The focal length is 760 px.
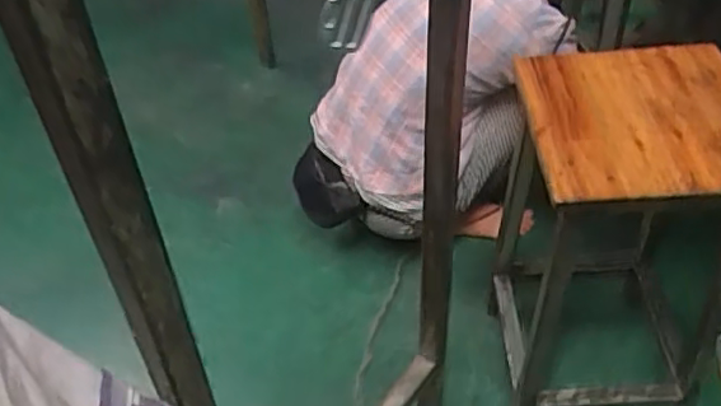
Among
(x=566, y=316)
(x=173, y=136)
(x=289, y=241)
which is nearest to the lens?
(x=566, y=316)

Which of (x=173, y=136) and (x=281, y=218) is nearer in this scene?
(x=281, y=218)

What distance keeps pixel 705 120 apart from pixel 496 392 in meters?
0.658

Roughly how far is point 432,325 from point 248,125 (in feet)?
3.474

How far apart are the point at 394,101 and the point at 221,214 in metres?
0.669

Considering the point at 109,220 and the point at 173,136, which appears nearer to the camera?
the point at 109,220

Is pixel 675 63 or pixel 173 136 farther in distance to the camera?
pixel 173 136

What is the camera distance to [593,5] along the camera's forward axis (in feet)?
7.031

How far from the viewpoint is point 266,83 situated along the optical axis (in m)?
1.979

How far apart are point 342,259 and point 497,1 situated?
0.635 metres

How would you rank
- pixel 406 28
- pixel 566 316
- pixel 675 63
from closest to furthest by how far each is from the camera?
pixel 675 63
pixel 406 28
pixel 566 316

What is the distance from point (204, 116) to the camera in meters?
2.056

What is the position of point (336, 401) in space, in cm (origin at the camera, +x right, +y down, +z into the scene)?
(-4.6, 37.8, 147.3)

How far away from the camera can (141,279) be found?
461mm

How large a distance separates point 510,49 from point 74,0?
1.076 meters

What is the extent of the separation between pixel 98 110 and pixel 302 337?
1.235m

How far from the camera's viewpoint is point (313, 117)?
5.242 ft

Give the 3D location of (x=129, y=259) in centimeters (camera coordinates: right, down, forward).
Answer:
(-13.5, 3.2, 44.8)

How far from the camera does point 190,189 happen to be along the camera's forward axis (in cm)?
202.6

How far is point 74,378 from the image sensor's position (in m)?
0.287

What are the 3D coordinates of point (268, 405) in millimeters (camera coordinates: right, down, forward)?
(-179, 395, 1514)

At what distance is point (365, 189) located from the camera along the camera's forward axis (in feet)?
4.921

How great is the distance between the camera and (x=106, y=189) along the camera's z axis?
41.8 centimetres
